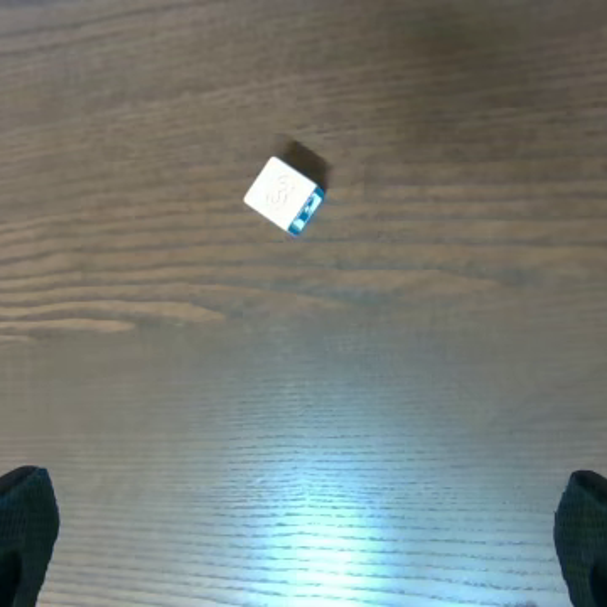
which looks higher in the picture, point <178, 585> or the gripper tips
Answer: the gripper tips
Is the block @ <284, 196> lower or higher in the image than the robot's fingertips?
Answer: higher
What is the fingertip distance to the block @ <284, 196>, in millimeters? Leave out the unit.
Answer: 222
